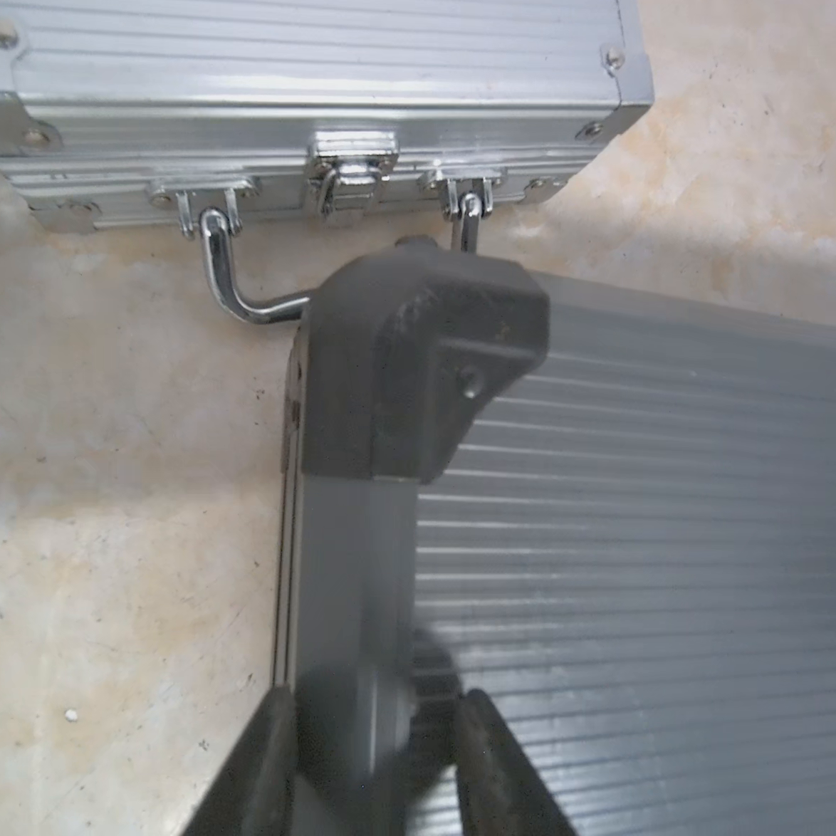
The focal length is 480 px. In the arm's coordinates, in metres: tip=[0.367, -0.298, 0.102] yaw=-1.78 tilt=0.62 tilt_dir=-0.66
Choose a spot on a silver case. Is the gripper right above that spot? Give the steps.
Silver case: at (130, 92)
Going straight down, the gripper lands at: (354, 689)
Error right in the picture ≈ -0.048 m
Error up in the picture ≈ 0.125 m
Picture right, in the arm's axes = (cos(yaw), sin(yaw)) = (cos(-1.78), sin(-1.78)) = (-0.208, -0.978)
Picture up, in the arm's axes = (-sin(yaw), cos(yaw)) = (0.978, -0.208)
Move = error right × picture right + error up × picture up = -0.048 × (-0.208, -0.978) + 0.125 × (0.978, -0.208) = (0.132, 0.021) m
Target = tip + move = (0.367, -0.298) + (0.132, 0.021) = (0.499, -0.277) m
Length of the move = √(0.132² + 0.021²) = 0.134 m
Lined up (within 0.02 m)? 0.134 ≥ 0.02, so no
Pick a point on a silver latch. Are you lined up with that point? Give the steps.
Silver latch: at (354, 157)
Going straight down, the gripper lands at: (354, 689)
Error right in the picture ≈ 0.012 m
Error up in the picture ≈ 0.128 m
Picture right, in the arm's axes = (cos(yaw), sin(yaw)) = (cos(-1.78), sin(-1.78)) = (-0.208, -0.978)
Picture up, in the arm's axes = (-sin(yaw), cos(yaw)) = (0.978, -0.208)
Move = error right × picture right + error up × picture up = 0.012 × (-0.208, -0.978) + 0.128 × (0.978, -0.208) = (0.123, -0.038) m
Target = tip + move = (0.367, -0.298) + (0.123, -0.038) = (0.490, -0.336) m
Length of the move = √(0.123² + (-0.038)²) = 0.129 m
Lined up (within 0.02 m)? 0.129 ≥ 0.02, so no
